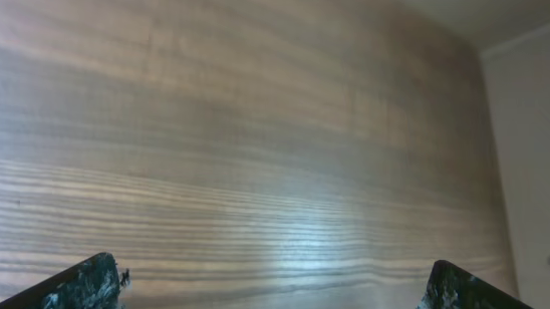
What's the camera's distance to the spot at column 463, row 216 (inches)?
The camera is 29.6 in from the spot at column 463, row 216.
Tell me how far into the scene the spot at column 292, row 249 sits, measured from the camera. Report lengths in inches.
Roughly 19.0 in from the viewpoint.
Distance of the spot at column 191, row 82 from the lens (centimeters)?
The spot at column 191, row 82 sits about 45.2 cm away.
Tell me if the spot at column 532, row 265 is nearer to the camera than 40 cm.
no
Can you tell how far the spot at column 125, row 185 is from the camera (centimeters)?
Approximately 38.1 cm.
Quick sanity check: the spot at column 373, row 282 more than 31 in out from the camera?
no
